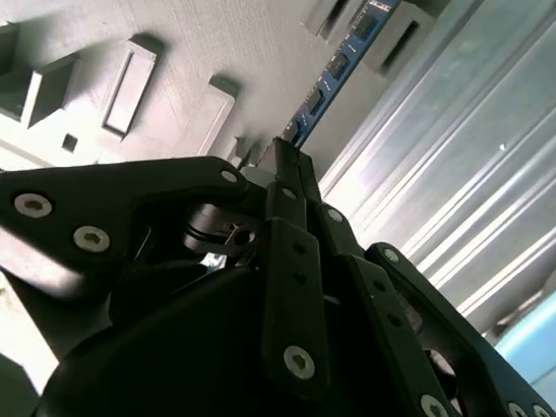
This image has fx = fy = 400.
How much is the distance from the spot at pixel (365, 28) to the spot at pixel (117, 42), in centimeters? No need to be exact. I get 13 centimeters.
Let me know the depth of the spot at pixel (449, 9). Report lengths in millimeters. 213 millimeters, roughly.
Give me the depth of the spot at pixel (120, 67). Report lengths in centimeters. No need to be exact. Roughly 21 centimeters.
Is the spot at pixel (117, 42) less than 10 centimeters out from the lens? No
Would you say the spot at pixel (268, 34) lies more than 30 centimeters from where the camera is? No
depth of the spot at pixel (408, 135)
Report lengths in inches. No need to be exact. The depth is 10 inches.
